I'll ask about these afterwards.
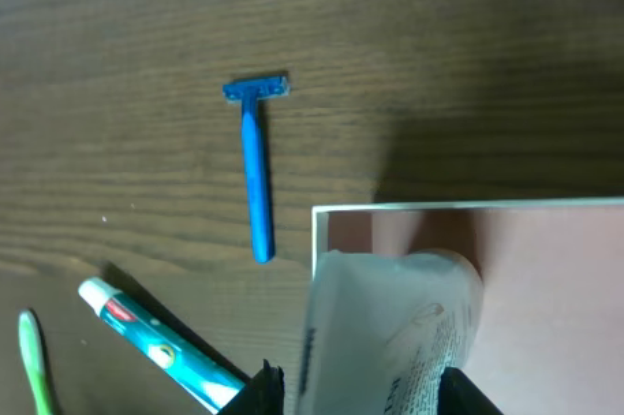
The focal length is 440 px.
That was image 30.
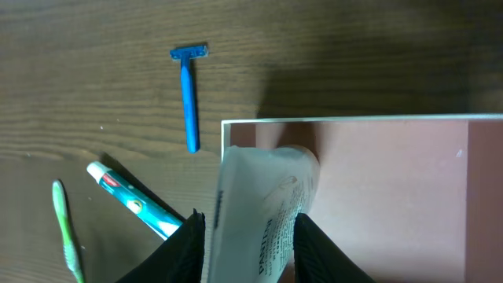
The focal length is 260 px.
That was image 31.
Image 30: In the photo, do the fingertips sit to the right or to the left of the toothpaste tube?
right
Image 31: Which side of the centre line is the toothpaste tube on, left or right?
left
